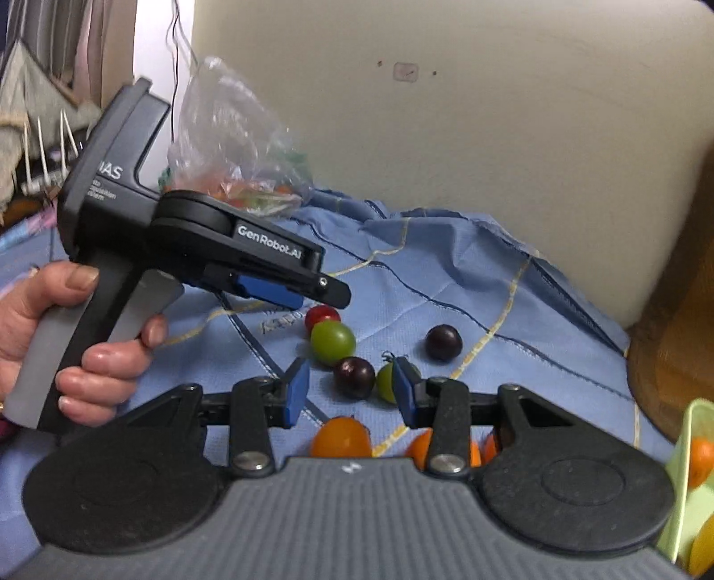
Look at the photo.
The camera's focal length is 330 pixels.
Of the orange fruit at (341,437) and the dark grape at (354,377), the one in front from the camera's view is the orange fruit.
The camera is separated from point (321,387) by 8.0 inches.
Seen from the camera, point (198,207) lies at a depth of 5.1 inches.
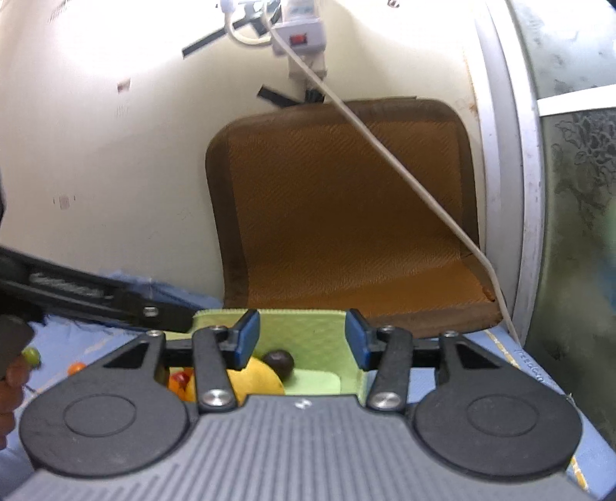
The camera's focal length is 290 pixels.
Of the dark plum at (280,362) and the yellow fruit at (254,380), the one in front from the camera's view is the yellow fruit.
The camera is separated from point (382,100) by 13.6 inches.
Seen from the camera, point (158,85) lies at a depth of 14.6 inches.
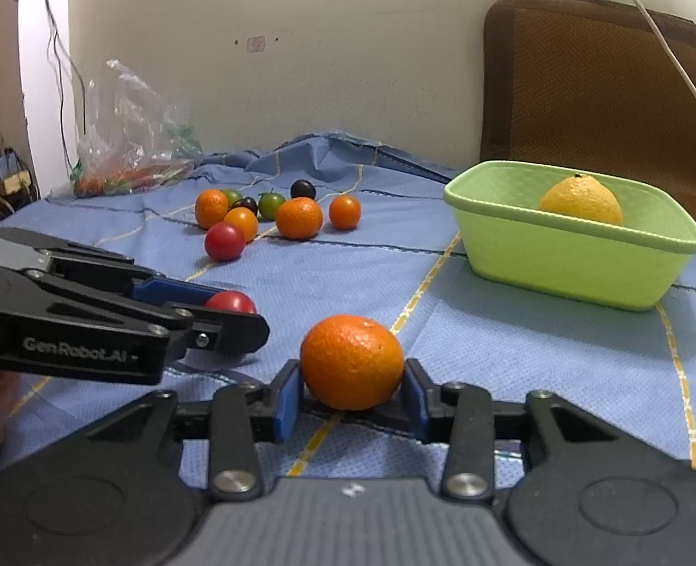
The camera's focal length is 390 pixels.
Of point (548,24) and the mandarin at (352,361), the one in front from the camera's view is the mandarin at (352,361).
The camera is separated from point (570,387) by 6.1 inches.
Seen from the camera, point (646,323) lies at a depth of 7.3 inches.
